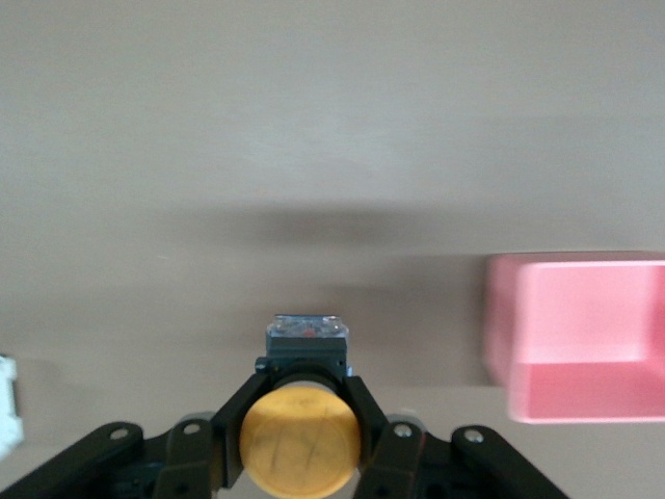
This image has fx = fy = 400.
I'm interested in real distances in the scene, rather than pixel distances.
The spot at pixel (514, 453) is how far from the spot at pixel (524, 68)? 28.2 centimeters
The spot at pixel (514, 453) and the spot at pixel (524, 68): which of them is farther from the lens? The spot at pixel (524, 68)
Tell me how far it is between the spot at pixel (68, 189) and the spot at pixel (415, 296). 28.1 centimeters
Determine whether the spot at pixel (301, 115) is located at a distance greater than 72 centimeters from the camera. No
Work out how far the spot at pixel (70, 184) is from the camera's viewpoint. 30.4 centimeters
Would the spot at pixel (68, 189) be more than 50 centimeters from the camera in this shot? No
